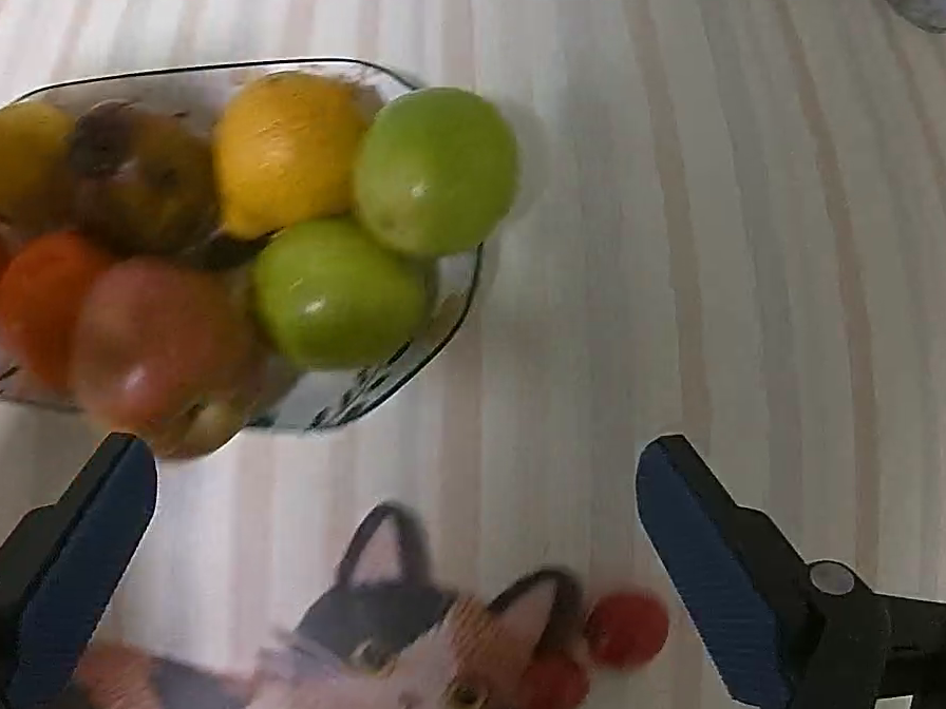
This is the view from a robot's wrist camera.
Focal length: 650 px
Asked which side of the small red tomato seen at [629, 624] the green apple seen at [436, 180] is on, which answer would be the truth, left or right? Answer: left
Is the x-value of the small red tomato seen at [629, 624] larger than that of the green apple seen at [436, 180] in the image? Answer: yes
Which would be harder to squeeze onto a nearly full shelf, the small red tomato seen at [629, 624] or the green apple seen at [436, 180]? Answer: the green apple
